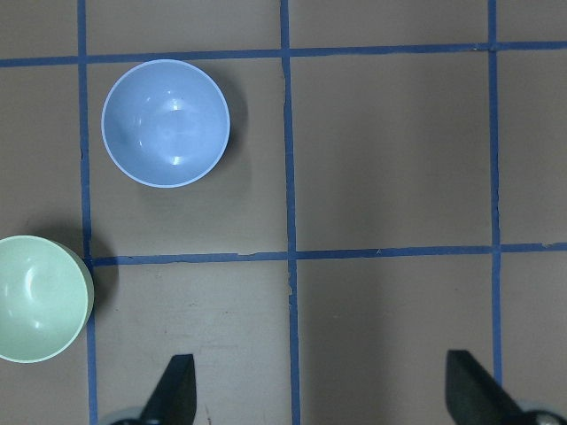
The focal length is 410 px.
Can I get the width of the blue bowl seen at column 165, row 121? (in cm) Around 13.6 centimeters.
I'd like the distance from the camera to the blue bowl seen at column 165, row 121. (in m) Around 0.480 meters.
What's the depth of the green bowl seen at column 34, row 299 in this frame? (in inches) Around 19.0 inches.
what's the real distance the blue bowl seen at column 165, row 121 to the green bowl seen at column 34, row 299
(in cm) Around 25.9 centimeters.
